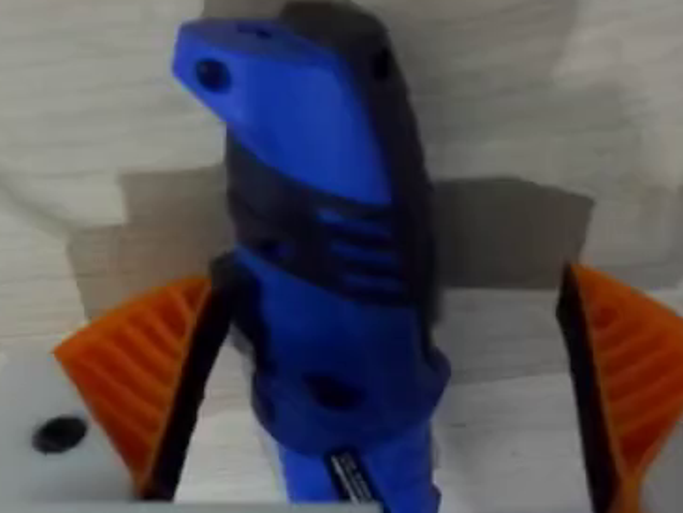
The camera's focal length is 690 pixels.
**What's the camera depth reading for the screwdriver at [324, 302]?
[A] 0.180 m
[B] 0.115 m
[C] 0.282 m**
A

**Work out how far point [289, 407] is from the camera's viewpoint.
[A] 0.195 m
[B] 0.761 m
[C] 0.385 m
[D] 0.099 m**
A

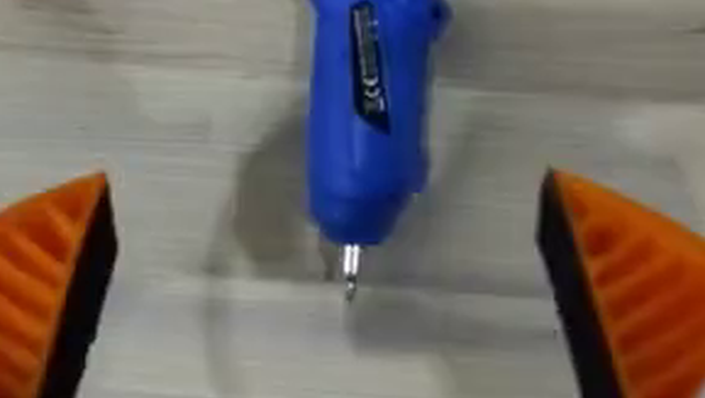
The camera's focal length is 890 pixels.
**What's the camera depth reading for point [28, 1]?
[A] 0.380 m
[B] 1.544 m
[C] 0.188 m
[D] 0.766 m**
A

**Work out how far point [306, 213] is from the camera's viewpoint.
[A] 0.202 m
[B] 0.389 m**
B

